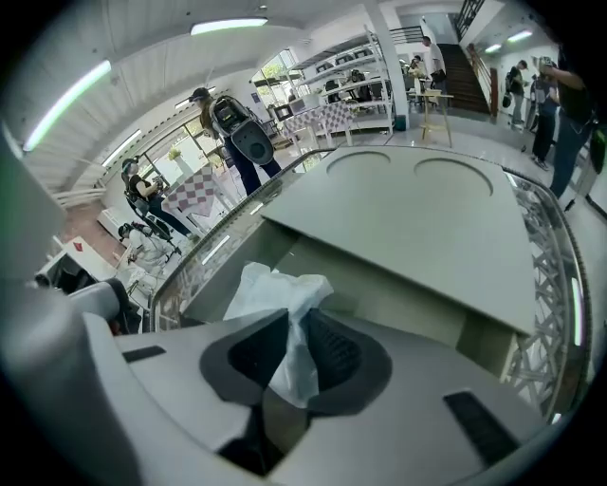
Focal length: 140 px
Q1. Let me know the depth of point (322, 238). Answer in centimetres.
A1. 10.5

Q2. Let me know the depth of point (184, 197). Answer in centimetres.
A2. 111.7

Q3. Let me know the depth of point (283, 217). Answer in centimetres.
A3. 14.0

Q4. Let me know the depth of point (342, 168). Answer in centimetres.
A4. 16.4

